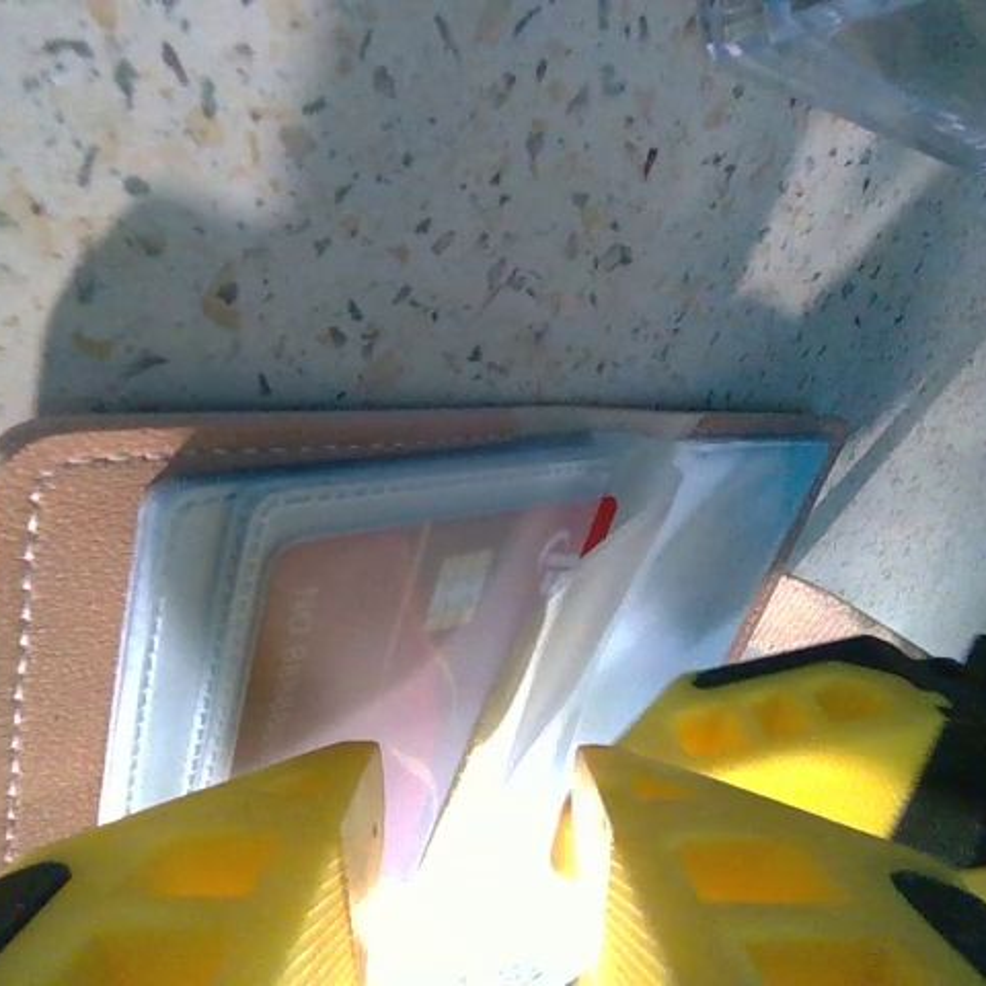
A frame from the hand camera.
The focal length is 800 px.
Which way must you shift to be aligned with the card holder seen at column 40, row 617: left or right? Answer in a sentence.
From the hand's current position, the card holder seen at column 40, row 617 is to the left.

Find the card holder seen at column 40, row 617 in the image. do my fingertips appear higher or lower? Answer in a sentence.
In the image, the fingertips appear lower than the card holder seen at column 40, row 617.

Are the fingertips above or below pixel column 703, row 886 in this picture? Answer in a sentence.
The fingertips appear above pixel column 703, row 886 in the picture.

